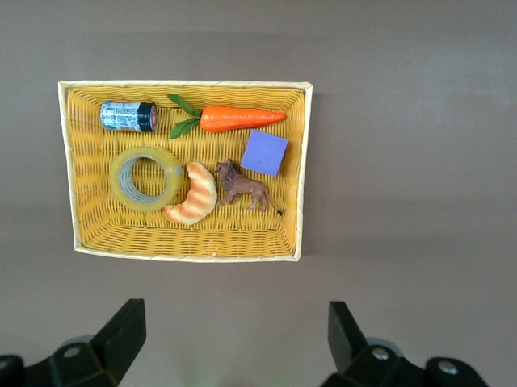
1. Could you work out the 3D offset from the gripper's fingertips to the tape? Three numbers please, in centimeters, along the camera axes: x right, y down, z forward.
[-21.8, -6.8, 36.2]
